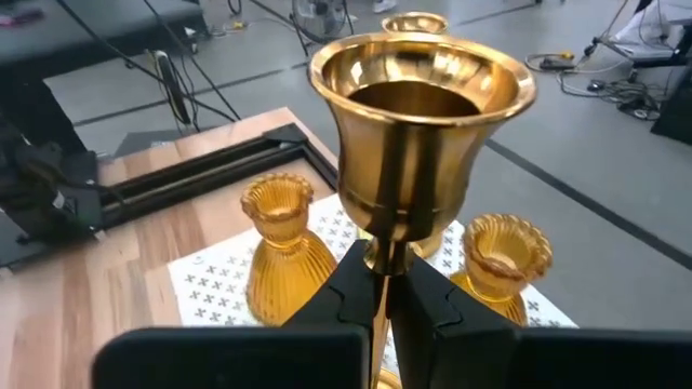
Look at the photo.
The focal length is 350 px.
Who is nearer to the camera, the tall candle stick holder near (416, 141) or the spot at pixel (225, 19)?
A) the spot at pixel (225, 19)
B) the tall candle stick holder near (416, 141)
B)
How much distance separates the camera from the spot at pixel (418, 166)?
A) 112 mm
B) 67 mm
B)
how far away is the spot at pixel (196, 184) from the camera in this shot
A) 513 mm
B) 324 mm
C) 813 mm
A)
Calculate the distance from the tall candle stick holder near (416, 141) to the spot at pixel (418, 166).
6 mm
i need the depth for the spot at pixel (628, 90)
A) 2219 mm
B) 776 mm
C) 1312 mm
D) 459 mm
A)
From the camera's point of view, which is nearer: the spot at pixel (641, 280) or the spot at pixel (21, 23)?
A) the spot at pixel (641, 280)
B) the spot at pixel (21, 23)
B)
